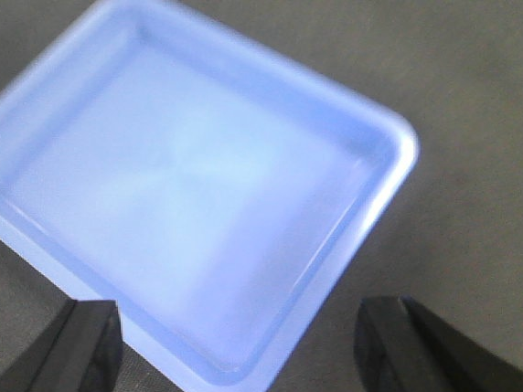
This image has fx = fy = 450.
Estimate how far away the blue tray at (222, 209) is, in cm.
38.2
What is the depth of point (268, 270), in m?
0.368
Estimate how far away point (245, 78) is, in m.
0.434
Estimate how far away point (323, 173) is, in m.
0.398
